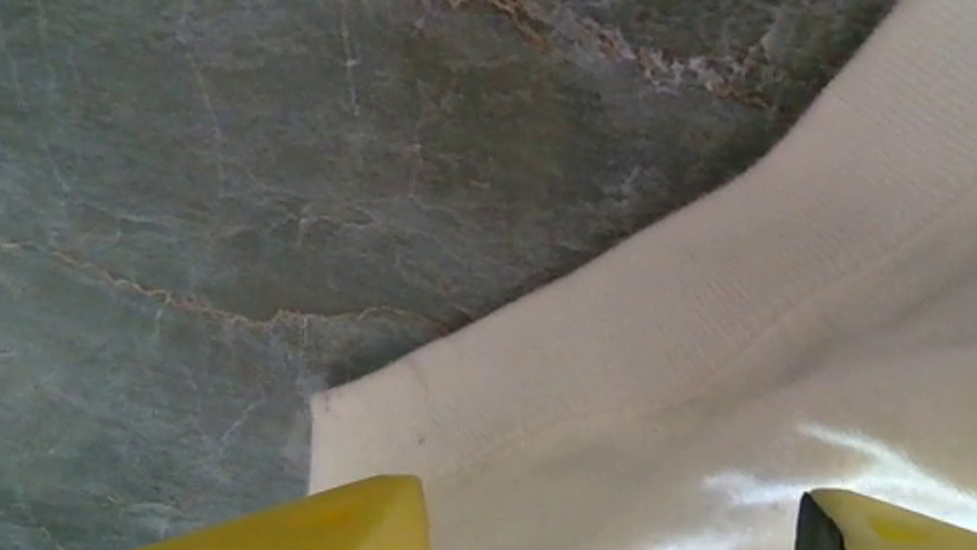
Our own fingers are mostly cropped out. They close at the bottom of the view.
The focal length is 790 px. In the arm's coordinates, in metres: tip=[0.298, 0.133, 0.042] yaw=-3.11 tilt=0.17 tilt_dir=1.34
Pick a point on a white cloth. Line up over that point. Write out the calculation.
White cloth: at (965, 309)
Going straight down, the gripper lands at: (619, 363)
Error right in the picture ~ 0.046 m
Error up in the picture ~ 0.013 m
Picture right, in the arm's axes = (cos(yaw), sin(yaw)) = (cos(-3.11), sin(-3.11)) = (-1.000, -0.032)
Picture up, in the arm's axes = (-sin(yaw), cos(yaw)) = (0.032, -1.000)
Move = error right * picture right + error up * picture up = 0.046 * (-1.000, -0.032) + 0.013 * (0.032, -1.000) = (-0.046, -0.014) m
Target = tip + move = (0.298, 0.133) + (-0.046, -0.014) = (0.252, 0.119) m
Length of the move = sqrt((-0.046)**2 + (-0.014)**2) = 0.048 m
Lined up to begin with (within 0.02 m)? 0.048 >= 0.02, so no
